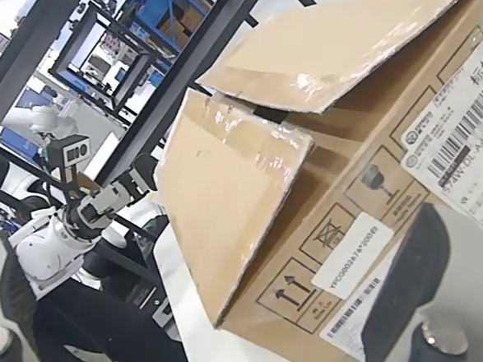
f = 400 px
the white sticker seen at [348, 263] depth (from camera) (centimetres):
24.0
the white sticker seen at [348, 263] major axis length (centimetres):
5.2
